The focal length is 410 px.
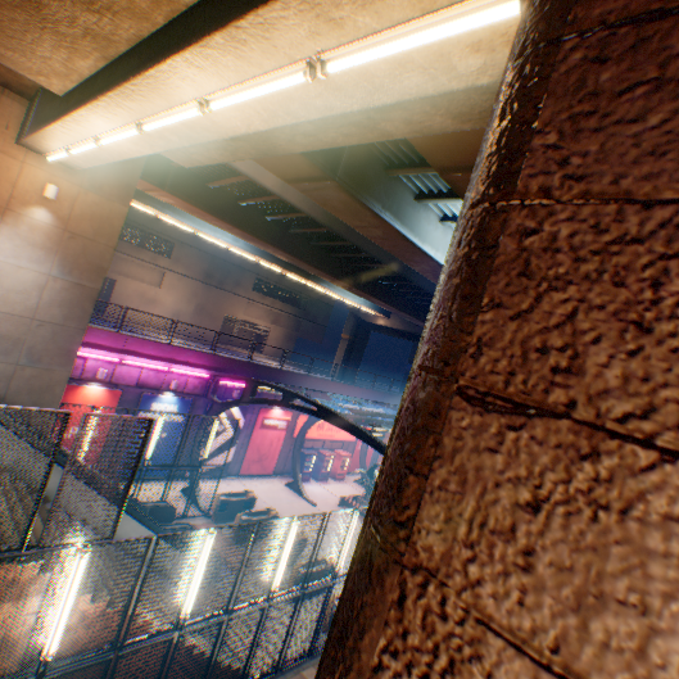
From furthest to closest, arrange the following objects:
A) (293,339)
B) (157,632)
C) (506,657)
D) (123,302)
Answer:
(293,339) → (123,302) → (157,632) → (506,657)

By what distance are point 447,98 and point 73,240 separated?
13441mm

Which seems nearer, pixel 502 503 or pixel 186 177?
pixel 502 503

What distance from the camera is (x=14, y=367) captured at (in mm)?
13735

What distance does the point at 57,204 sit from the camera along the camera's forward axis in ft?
44.4

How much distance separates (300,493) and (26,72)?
23407mm

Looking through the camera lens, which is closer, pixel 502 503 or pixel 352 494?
pixel 502 503

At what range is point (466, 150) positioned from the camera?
24.8 ft

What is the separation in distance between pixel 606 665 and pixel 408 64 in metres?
4.54

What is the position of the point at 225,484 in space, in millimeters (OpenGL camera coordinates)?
(-6536, -8429, -24503)

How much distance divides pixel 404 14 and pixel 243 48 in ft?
6.66

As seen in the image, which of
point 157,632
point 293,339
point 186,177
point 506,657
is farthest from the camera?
point 293,339

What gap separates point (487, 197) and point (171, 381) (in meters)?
22.8

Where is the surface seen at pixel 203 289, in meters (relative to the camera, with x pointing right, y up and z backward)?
(-14.02, 5.26, -43.93)

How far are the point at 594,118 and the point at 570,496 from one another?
72 cm

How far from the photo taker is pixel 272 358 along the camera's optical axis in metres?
49.8

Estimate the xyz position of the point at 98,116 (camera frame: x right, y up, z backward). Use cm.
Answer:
(-453, 424, -806)

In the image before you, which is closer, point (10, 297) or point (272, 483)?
point (10, 297)

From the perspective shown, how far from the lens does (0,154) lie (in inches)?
489

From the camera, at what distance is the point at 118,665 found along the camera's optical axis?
9.00 m

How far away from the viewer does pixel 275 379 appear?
2647 centimetres

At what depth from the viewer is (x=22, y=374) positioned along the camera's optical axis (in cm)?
1390

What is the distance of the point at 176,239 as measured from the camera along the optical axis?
41.0 metres
